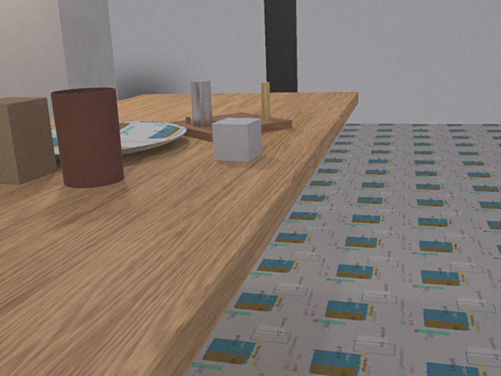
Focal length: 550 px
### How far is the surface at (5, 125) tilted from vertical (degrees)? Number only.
0

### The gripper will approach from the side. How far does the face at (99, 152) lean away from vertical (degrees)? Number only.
1

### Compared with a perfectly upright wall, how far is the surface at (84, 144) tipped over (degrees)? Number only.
1

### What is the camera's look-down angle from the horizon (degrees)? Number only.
16

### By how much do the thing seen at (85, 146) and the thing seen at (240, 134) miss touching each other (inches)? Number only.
4.5

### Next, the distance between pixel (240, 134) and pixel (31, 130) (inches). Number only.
9.2

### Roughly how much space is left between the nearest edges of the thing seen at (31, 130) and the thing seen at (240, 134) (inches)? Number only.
7.4

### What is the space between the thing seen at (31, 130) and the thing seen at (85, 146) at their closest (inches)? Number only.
1.5

